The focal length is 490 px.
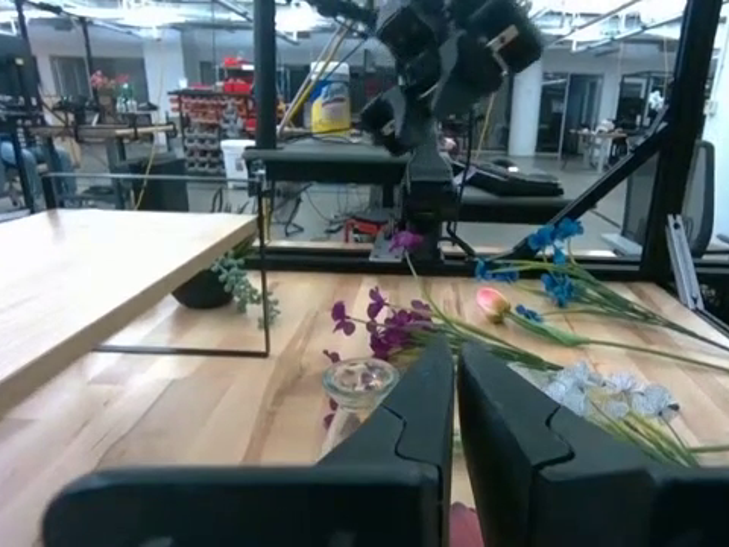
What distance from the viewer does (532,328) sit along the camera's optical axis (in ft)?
1.790

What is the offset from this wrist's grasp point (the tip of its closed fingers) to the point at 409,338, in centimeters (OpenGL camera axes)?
(2.4, -4.4, -37.5)

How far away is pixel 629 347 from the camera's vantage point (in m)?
0.501

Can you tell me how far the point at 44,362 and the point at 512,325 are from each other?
47.0 centimetres

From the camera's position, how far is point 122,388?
1.464ft

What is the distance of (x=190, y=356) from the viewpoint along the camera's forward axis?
1.654ft

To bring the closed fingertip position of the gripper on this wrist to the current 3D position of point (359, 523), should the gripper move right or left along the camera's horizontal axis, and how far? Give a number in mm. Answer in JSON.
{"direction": "left", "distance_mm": 21}

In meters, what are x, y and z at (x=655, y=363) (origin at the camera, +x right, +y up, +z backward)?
(0.296, -0.092, -0.471)

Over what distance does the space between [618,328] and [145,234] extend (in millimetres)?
502

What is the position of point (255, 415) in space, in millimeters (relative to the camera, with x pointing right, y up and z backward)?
(-86, -114, -402)

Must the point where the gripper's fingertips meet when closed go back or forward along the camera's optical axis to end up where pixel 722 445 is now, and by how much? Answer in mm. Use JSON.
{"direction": "forward", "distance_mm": 240}

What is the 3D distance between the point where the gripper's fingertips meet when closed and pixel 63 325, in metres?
0.204

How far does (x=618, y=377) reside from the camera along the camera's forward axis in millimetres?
431

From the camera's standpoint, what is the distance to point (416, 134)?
46.5 centimetres

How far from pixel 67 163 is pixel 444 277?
12.272 ft

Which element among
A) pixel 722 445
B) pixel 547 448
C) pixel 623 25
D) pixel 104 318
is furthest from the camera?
pixel 623 25

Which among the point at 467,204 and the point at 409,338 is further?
the point at 467,204

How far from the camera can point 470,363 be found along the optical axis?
91mm

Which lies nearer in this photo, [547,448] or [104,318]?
[547,448]

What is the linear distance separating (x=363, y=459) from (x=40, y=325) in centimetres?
23.1

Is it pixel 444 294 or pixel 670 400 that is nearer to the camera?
pixel 670 400

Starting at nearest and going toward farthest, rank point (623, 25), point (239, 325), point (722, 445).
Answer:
point (722, 445)
point (239, 325)
point (623, 25)

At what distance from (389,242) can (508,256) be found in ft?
0.614

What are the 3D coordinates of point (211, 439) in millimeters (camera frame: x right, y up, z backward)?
(-111, -123, -373)

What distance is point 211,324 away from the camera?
22.68 inches

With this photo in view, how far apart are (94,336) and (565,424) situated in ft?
0.761

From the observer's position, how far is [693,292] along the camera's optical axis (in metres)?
0.629
